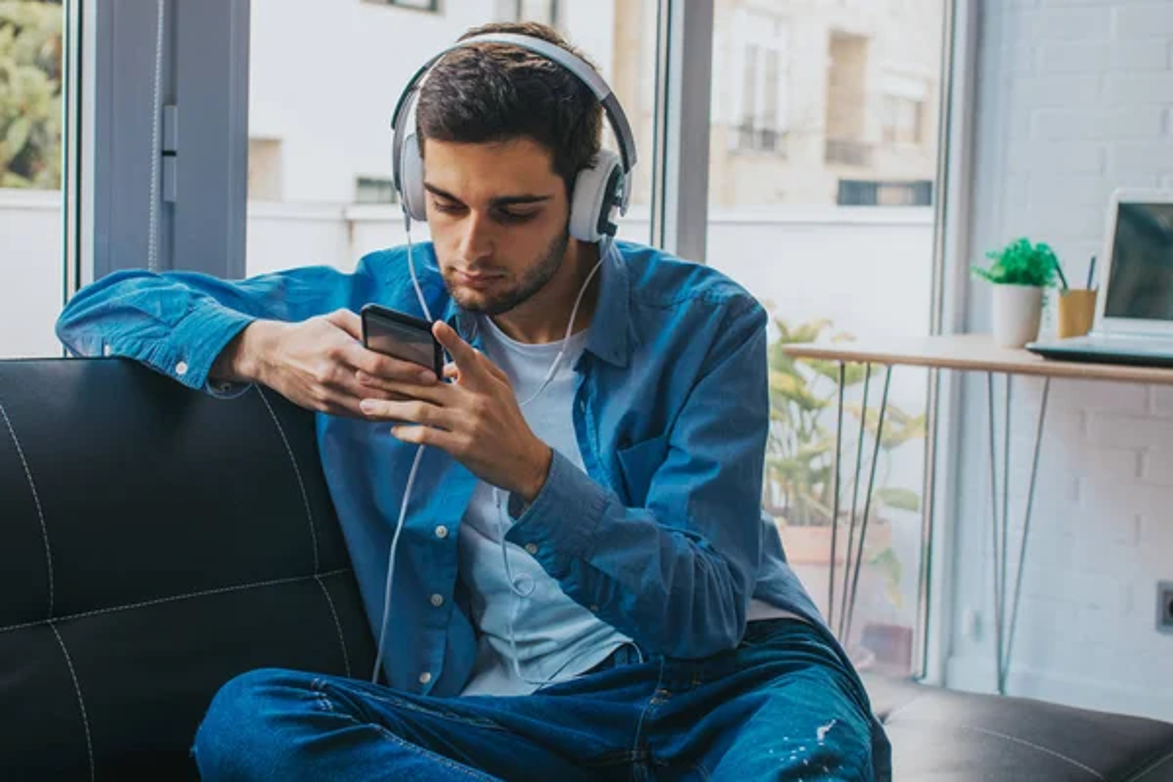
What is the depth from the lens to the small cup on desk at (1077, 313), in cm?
305.5
